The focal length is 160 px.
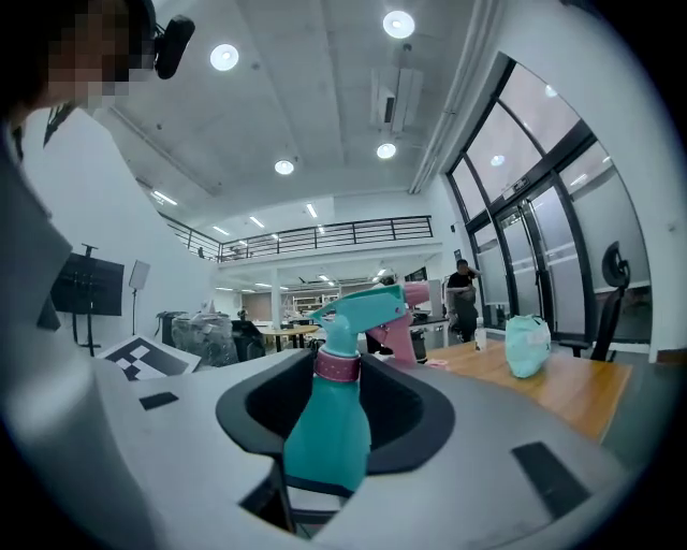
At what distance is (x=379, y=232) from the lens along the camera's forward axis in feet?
15.115

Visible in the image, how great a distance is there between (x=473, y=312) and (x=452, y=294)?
0.401m

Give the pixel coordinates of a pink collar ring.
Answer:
(335,367)

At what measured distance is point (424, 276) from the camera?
193.18 inches

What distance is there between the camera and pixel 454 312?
194.7 cm

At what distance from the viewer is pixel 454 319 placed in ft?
6.354

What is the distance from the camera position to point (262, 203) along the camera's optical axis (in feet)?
14.284

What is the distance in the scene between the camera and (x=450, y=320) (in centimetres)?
200.4

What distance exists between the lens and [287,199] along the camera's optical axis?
14.224 feet

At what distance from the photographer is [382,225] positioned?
15.167ft

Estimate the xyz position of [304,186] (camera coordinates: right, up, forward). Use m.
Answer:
(-1.014, 2.504, 4.328)

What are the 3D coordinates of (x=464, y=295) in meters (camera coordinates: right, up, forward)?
(1.696, -0.316, 1.874)
